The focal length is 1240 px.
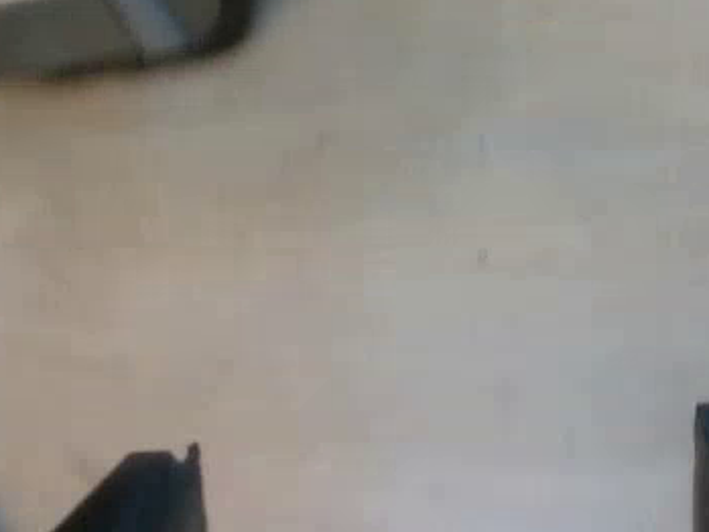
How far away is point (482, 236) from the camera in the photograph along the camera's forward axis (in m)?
0.34

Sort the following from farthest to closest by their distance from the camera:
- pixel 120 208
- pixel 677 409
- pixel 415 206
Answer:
pixel 120 208 → pixel 415 206 → pixel 677 409

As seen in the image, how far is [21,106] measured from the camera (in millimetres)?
416

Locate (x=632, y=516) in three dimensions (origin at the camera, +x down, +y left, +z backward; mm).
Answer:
(62, -69, -306)

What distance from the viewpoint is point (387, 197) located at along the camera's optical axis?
0.36 m

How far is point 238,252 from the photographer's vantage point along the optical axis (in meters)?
0.37

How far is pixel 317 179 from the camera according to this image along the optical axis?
0.37 m

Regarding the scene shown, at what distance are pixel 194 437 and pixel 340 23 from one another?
13.4 cm

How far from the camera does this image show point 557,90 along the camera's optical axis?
352mm

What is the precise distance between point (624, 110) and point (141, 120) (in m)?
0.15

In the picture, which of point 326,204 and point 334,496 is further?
point 326,204

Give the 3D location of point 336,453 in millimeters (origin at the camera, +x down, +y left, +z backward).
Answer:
(51, 5, -338)

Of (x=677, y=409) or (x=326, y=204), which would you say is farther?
(x=326, y=204)

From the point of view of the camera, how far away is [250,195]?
0.38 m

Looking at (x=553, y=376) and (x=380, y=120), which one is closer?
(x=553, y=376)

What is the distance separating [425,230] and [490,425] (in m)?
0.06

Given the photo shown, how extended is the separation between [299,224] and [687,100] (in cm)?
11.6

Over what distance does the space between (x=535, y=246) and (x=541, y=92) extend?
0.05 metres

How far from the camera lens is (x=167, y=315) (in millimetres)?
370

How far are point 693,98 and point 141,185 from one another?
0.17 meters

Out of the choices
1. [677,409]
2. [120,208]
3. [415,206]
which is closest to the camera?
[677,409]

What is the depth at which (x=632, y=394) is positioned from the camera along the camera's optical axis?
0.32m

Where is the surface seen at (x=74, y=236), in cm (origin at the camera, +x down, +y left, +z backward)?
(-0.9, 8.7, -39.1)
